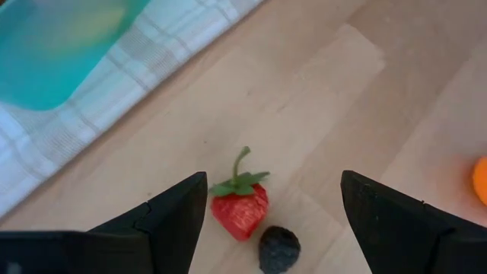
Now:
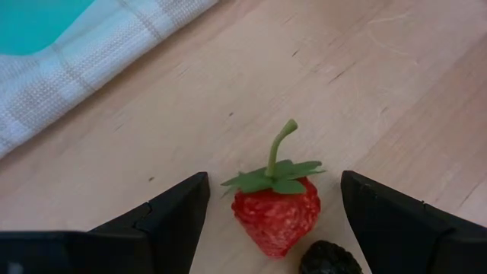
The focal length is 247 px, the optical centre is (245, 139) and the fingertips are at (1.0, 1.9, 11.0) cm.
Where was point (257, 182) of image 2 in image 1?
[225, 189]
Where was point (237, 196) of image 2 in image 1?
[214, 200]
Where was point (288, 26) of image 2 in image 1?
[244, 73]
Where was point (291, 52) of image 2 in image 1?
[246, 92]
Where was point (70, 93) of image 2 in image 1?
[86, 137]
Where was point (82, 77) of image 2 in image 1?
[94, 124]
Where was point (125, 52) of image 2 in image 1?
[124, 103]
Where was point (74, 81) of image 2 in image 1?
[88, 128]
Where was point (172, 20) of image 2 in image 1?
[157, 77]
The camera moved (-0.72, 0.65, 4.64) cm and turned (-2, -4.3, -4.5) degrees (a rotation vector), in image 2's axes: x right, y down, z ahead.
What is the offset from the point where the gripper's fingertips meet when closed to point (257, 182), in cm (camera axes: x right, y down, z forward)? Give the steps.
Same point in image 1: (225, 189)
Lens distortion: small
With the camera's turn undone = (225, 189) rotated by (2, 4.3, 4.5) degrees = (240, 179)
Parallax in x = 240 - 257 = -17 px
Pixels from centre = 240 - 245 = -5 px
Depth = (focal length · move right - pixels from centre · move ahead) / parallax = (247 · (-0.72) - (-5) · 4.64) / (-17) = (-177.84 - (-23.2)) / (-17) = -154.64 / (-17) = 9.1 cm
Right of the camera = (x - centre x) · depth / focal length = (257 - 245) · 9.1 / 247 = 0.4 cm
Down from the camera = (y - centre y) · depth / focal length = (182 - 139) · 9.1 / 247 = 1.6 cm
Offset = (right, down, depth) - fingertips = (0.4, 1.6, 9.1) - (1.0, 1.9, 11.0) = (-0.6, -0.3, -1.9) cm
If I closed now, would that point be between the fingertips? yes
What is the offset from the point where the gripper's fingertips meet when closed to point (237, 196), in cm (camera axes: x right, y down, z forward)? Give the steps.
Same point in image 1: (214, 200)
Lens distortion: small
With the camera's turn undone = (214, 200) rotated by (2, 4.3, 4.5) degrees = (229, 189)
Parallax in x = 229 - 237 = -8 px, too small to triangulate
Depth by eye ≈ 9.3 cm
Right of the camera = (x - centre x) · depth / focal length = (237 - 245) · 9.3 / 247 = -0.3 cm
Down from the camera = (y - centre y) · depth / focal length = (196 - 139) · 9.3 / 247 = 2.1 cm
Offset = (right, down, depth) - fingertips = (-0.3, 2.1, 9.3) - (1.0, 1.9, 11.0) = (-1.3, 0.2, -1.7) cm
If I closed now, would that point be between the fingertips? yes
